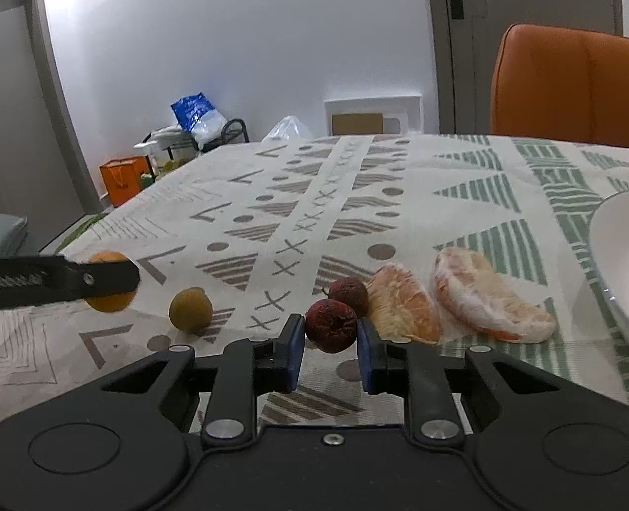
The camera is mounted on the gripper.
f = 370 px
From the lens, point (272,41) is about 1.57 m away.
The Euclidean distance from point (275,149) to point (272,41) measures 1.41 m.
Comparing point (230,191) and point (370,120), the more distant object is point (370,120).
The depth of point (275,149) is 0.49 m.
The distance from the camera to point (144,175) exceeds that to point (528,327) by 2.02 m.
